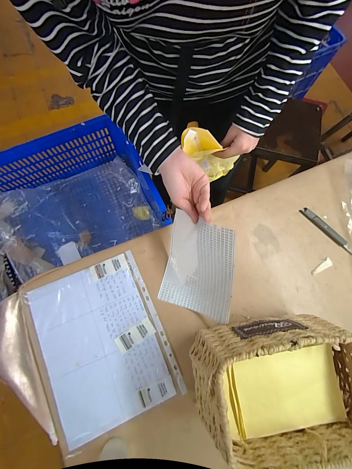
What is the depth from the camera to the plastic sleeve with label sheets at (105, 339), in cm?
41.7
